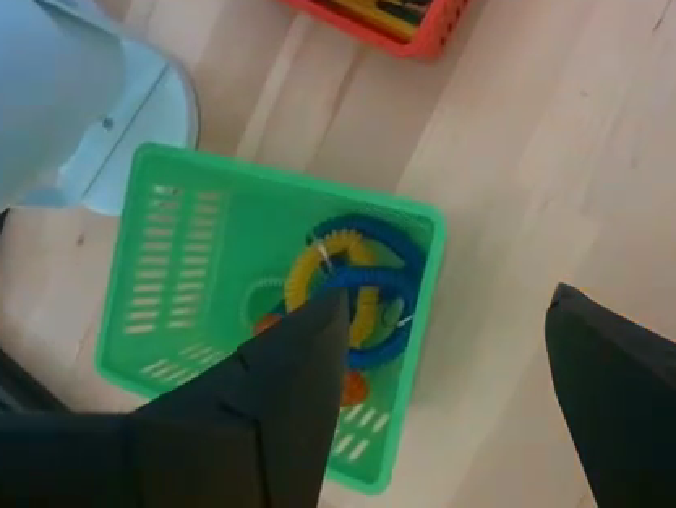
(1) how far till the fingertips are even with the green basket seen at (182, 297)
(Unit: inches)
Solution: 5.9 inches
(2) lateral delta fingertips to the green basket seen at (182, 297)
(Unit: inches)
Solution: left 4.9 inches
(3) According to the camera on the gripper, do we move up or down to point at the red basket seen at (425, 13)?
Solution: up
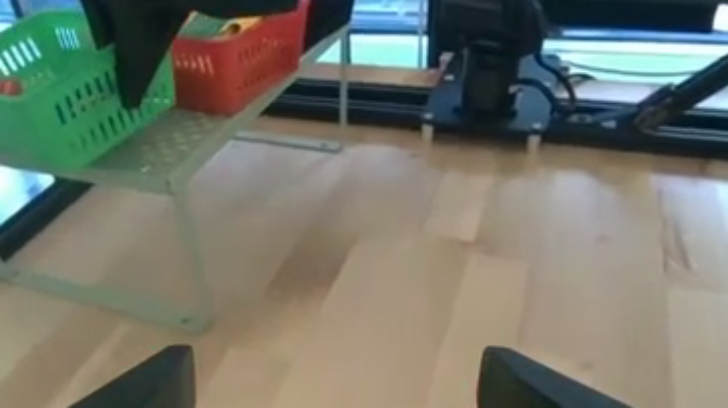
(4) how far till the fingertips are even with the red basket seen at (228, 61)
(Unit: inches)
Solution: 13.9 inches
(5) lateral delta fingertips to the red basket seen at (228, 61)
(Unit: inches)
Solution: left 1.7 inches
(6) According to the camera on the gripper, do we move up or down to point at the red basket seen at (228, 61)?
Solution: up
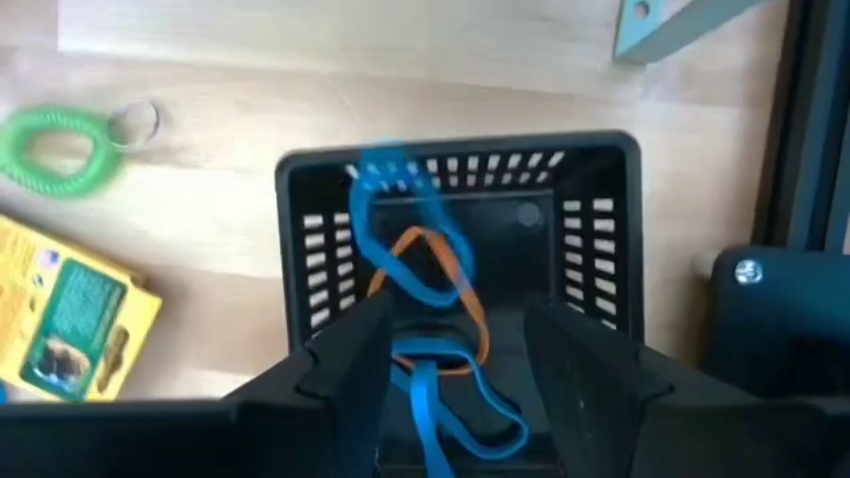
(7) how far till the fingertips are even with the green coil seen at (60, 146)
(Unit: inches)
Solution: 4.1 inches
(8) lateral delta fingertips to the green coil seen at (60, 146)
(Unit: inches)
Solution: left 7.1 inches
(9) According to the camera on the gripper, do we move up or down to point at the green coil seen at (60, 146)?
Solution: up
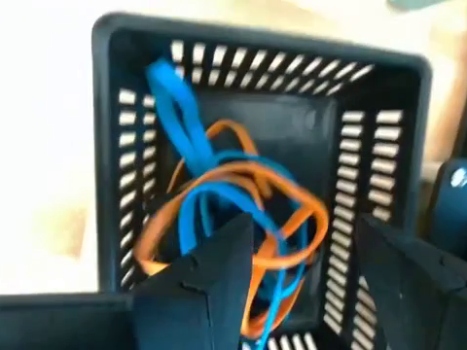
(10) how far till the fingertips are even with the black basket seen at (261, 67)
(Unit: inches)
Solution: 1.3 inches
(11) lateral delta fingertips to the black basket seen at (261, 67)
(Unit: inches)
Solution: left 0.7 inches
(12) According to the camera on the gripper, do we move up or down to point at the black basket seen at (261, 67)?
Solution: up
